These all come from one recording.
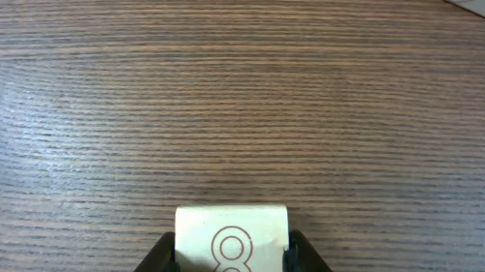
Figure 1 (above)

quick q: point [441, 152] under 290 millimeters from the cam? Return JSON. {"result": true}
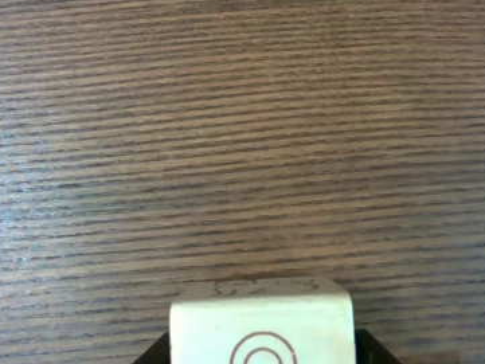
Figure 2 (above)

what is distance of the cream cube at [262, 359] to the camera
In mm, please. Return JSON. {"result_mm": 71}
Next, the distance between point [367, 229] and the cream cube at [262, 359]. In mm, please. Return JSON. {"result_mm": 46}
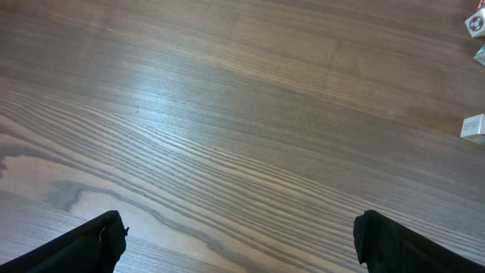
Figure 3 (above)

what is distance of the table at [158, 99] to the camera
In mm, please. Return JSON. {"result_mm": 369}
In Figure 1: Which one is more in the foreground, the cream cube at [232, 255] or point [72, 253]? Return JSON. {"result": "cream cube at [232, 255]"}
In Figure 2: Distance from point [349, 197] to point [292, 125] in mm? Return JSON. {"result_mm": 23}
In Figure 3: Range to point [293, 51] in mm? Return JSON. {"result_mm": 385}
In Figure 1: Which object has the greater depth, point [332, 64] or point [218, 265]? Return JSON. {"result": "point [332, 64]"}
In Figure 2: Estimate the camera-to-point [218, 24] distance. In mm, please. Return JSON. {"result_mm": 112}
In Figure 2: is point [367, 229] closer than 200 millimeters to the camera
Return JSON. {"result": true}
